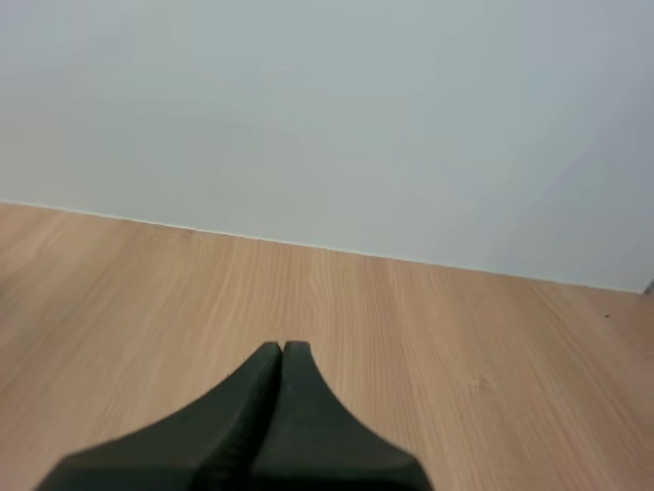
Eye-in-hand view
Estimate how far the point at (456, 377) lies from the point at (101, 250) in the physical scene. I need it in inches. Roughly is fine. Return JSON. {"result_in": 13}
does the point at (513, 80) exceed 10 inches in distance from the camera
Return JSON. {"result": true}
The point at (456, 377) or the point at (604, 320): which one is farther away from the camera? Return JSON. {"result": "point at (604, 320)"}
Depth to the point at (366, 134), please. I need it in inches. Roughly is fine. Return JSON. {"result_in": 14}
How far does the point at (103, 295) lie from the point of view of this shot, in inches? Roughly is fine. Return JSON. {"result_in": 12}
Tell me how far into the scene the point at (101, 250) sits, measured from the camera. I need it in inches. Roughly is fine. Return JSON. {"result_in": 14}
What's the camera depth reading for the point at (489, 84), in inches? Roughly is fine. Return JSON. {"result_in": 14}
